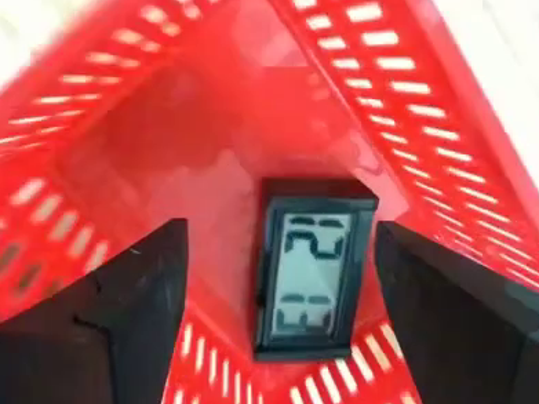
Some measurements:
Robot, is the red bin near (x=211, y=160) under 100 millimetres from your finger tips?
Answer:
yes
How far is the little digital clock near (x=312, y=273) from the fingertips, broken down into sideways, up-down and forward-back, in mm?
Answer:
right: 13, down: 29, forward: 29
